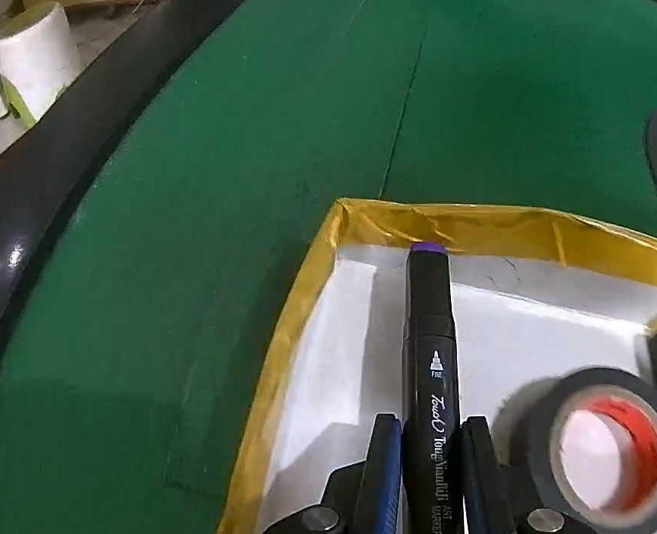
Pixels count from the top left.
So how far away from us is the point at (119, 99) in this picture, in centimetres? -> 22.2
camera to the tray at (602, 330) distance pls
(in centimetres) -> 14.4
Distance of the marker at (433, 467) from the lens, in centimetres? -> 10.2
How far back from the lens is the point at (314, 7), in centimetres? -> 28.8
Relative to the camera, is the point at (433, 135) farther off than the point at (649, 505)? -> yes
If you measured straight from the tape roll at (598, 456) to the tray at (602, 330) with a ruler, what would you get, in centimetres? -> 4.7
Tell me how far it is between the marker at (433, 467) and the point at (119, 195). (in centimetres) -> 16.3
